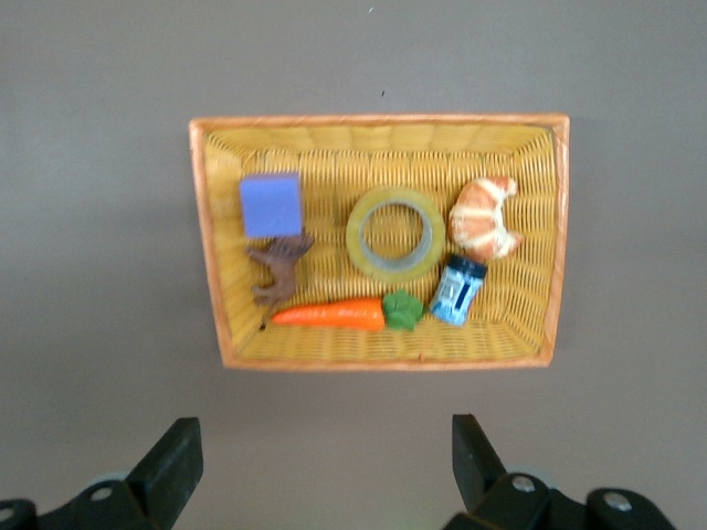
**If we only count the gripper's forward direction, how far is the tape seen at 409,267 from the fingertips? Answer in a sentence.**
Moving straight along its axis, the tool tip reaches the level of the tape seen at 409,267 after 331 mm.

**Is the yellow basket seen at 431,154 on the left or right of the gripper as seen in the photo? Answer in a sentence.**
Horizontally, the yellow basket seen at 431,154 is offset from the gripper to the right.

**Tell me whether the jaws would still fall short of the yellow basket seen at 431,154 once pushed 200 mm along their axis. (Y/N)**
Y

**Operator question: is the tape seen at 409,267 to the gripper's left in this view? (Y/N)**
N

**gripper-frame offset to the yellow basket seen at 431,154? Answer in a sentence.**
The gripper should go 102 mm to the right, 152 mm up and 355 mm forward.

